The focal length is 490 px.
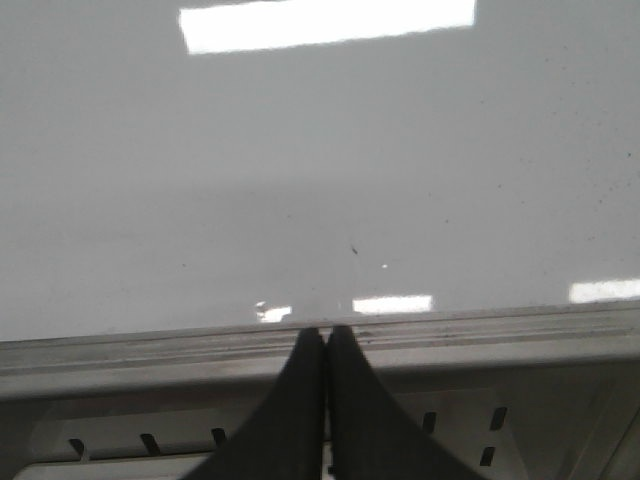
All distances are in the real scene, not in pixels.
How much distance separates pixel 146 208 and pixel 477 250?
0.415ft

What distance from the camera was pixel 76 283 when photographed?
7.21 inches

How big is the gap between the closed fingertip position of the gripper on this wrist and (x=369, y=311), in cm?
6.4

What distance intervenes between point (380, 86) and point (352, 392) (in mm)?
140

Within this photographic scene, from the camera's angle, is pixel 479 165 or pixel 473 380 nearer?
pixel 473 380

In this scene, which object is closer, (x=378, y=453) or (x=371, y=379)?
(x=378, y=453)

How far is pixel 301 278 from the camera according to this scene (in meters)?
0.183

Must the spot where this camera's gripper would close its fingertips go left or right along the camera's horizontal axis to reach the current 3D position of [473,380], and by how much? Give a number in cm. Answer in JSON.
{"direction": "right", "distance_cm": 5.0}

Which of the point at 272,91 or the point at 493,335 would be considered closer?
the point at 493,335

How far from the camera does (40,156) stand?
189mm

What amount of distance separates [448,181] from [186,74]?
110 mm

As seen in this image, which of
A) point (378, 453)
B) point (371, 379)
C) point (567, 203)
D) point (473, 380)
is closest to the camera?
point (378, 453)

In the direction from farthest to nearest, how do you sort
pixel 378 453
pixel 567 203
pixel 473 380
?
1. pixel 567 203
2. pixel 473 380
3. pixel 378 453

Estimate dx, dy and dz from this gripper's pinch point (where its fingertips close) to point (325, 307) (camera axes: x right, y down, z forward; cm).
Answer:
(0.0, -0.3, 6.3)

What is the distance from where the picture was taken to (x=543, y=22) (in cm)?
19.6

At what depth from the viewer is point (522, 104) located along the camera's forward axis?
7.61 inches

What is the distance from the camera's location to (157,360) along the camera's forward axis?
0.562 ft

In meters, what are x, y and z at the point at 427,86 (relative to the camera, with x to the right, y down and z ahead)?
(0.041, -0.056, 0.194)

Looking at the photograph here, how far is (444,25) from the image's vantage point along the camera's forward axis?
0.194 metres

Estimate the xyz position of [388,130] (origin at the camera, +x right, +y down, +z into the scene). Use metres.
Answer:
(0.025, -0.039, 0.192)

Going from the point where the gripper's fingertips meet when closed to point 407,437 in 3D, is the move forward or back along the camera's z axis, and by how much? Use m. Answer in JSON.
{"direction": "back", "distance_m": 0.048}

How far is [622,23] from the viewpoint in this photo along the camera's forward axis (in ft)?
0.636

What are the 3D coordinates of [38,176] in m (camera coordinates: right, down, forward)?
(-0.109, -0.020, 0.188)

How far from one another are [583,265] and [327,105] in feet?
0.372

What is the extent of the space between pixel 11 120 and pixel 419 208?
0.160 m

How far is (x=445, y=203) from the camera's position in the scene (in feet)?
0.616

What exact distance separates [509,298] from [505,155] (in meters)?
0.055
